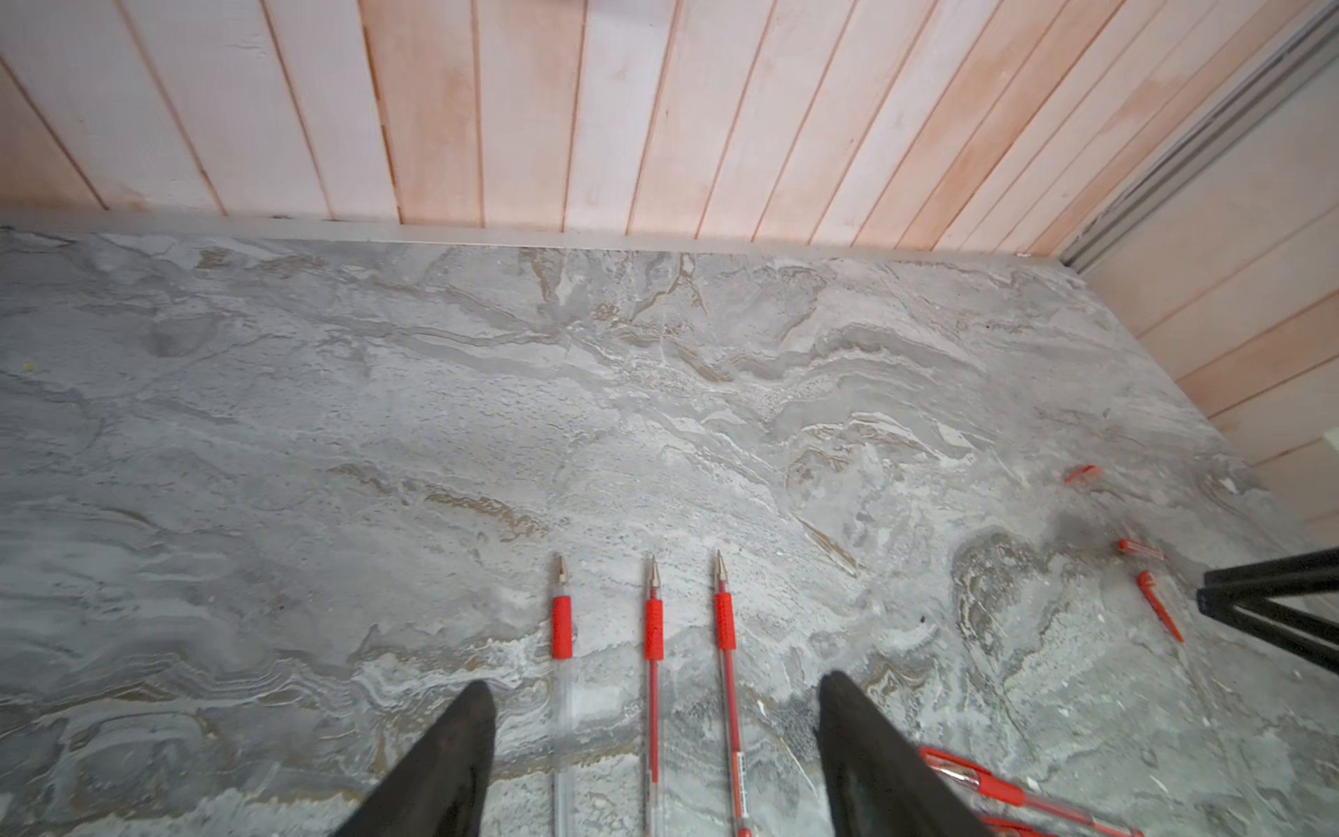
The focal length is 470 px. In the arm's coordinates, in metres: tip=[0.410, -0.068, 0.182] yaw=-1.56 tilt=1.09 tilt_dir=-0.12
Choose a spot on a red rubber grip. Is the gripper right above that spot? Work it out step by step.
Red rubber grip: at (565, 600)
Going straight down, the gripper lands at: (574, 742)
Offset right in the image ≈ -0.012 m
Offset up in the image ≈ 0.059 m
Image right, in the arm's axes = (cos(yaw), sin(yaw)) = (cos(-1.56), sin(-1.56)) = (0.011, -1.000)
Image up, in the arm's axes = (-sin(yaw), cos(yaw)) = (1.000, 0.011)
Move = offset right × image right + offset up × image up = -0.012 × (0.011, -1.000) + 0.059 × (1.000, 0.011) = (0.059, 0.013) m
Goal = tip + move = (0.410, -0.068) + (0.059, 0.013) = (0.469, -0.055) m
Length of the move = √(0.059² + 0.013²) = 0.060 m
Lined up (within 0.02 m)? 0.060 ≥ 0.02, so no
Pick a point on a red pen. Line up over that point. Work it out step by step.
Red pen: at (955, 768)
Going straight down, the gripper lands at: (574, 742)
Offset right in the image ≈ 0.215 m
Offset up in the image ≈ -0.009 m
Image right, in the arm's axes = (cos(yaw), sin(yaw)) = (cos(-1.56), sin(-1.56)) = (0.011, -1.000)
Image up, in the arm's axes = (-sin(yaw), cos(yaw)) = (1.000, 0.011)
Move = offset right × image right + offset up × image up = 0.215 × (0.011, -1.000) + (-0.009) × (1.000, 0.011) = (-0.007, -0.215) m
Goal = tip + move = (0.410, -0.068) + (-0.007, -0.215) = (0.403, -0.283) m
Length of the move = √((-0.007)² + (-0.215)²) = 0.215 m
Already lined up (within 0.02 m)? 0.215 ≥ 0.02, so no
